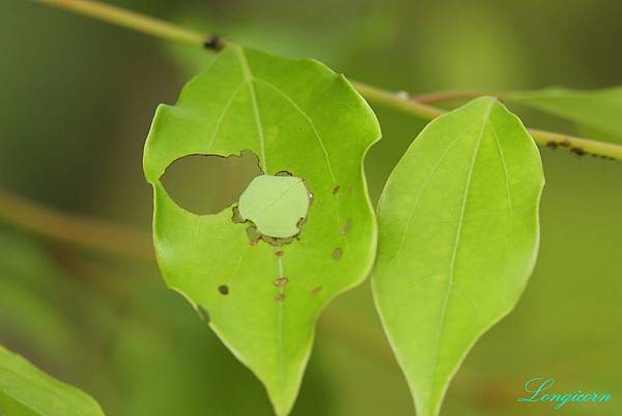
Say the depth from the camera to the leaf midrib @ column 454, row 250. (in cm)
31.3 cm
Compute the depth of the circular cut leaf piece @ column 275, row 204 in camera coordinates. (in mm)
326 mm
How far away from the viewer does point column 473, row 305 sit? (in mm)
304 mm
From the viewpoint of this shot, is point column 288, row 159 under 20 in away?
yes
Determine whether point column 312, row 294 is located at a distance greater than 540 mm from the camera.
no
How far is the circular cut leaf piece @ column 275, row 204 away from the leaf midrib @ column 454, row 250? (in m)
0.043 m
